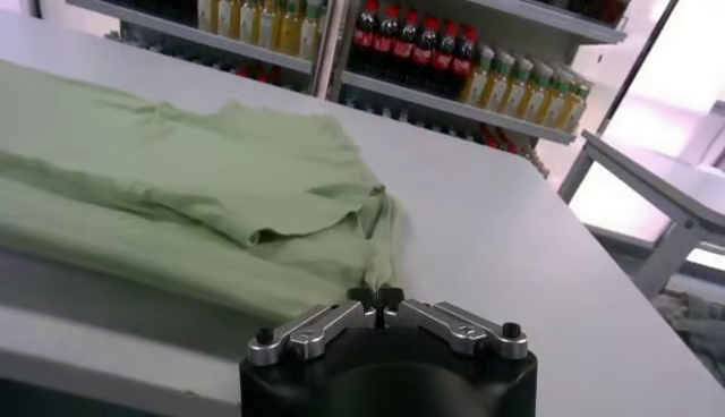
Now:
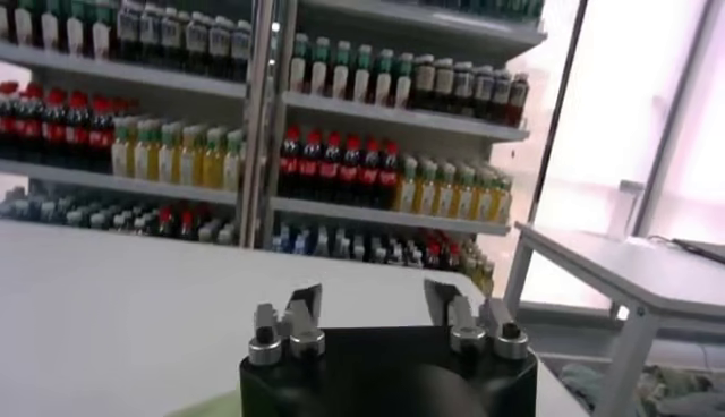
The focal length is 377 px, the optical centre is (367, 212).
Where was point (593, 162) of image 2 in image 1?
[690, 83]
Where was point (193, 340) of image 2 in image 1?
[302, 153]
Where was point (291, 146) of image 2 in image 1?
[368, 19]
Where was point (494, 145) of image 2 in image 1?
[581, 47]
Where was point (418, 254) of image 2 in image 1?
hidden
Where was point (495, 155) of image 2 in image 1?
[579, 59]
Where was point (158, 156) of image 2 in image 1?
[239, 14]
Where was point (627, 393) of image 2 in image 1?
[647, 292]
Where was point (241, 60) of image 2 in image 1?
out of view
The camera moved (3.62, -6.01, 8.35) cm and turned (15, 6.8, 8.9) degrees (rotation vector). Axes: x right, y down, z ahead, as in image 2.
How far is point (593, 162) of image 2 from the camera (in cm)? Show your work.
In image 1: (690, 83)
Lens distortion: small
Without the rotation = (690, 83) rotated by (-15, -6.8, -8.9) degrees = (590, 154)
Disparity in y = 154 - 162 = -8 px, too small to triangulate
Depth: about 196.6 cm
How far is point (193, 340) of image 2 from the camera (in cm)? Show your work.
In image 1: (302, 153)
Lens distortion: small
Without the rotation = (302, 153) rotated by (-15, -6.8, -8.9) degrees = (254, 266)
Disparity in y = 266 - 340 = -74 px
Pixels from centre = 266 - 212 = 54 px
Depth = (focal length * move down - pixels from centre * move ahead) / disparity = (377 * (-6.01) - 54 * 8.35) / (-74) = (-2265.77 - 450.9) / (-74) = -2716.67 / (-74) = 36.7 cm
